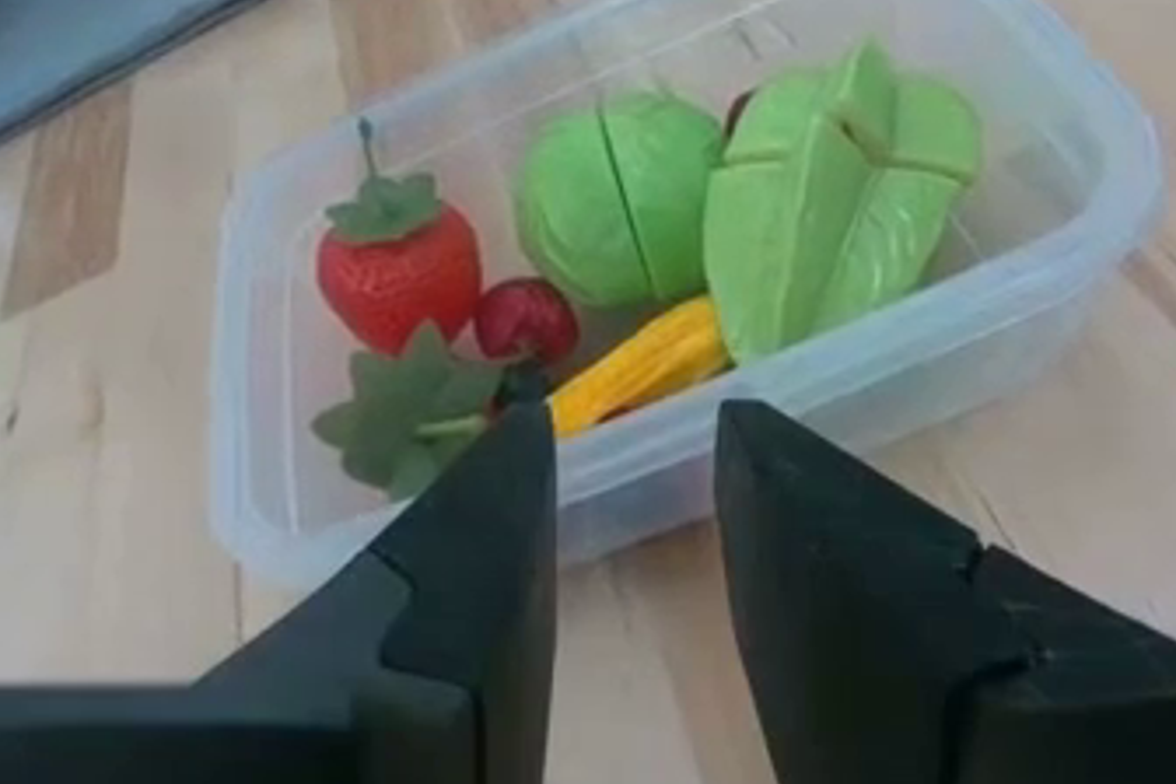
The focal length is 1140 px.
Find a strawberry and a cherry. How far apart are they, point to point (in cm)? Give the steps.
Strawberry: at (397, 267), depth ~ 23.5 cm
Cherry: at (526, 323), depth ~ 23.5 cm
Gap in the image plane ~ 2.9 cm
Depth gap = 23.5 - 23.5 = 0.0 cm
Distance = sqrt(gap in the image plane**2 + depth gap**2) = sqrt(2.9**2 + 0.0**2) = 2.9 cm
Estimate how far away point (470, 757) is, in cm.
5.9
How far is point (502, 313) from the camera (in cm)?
23.6
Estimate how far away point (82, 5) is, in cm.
49.5
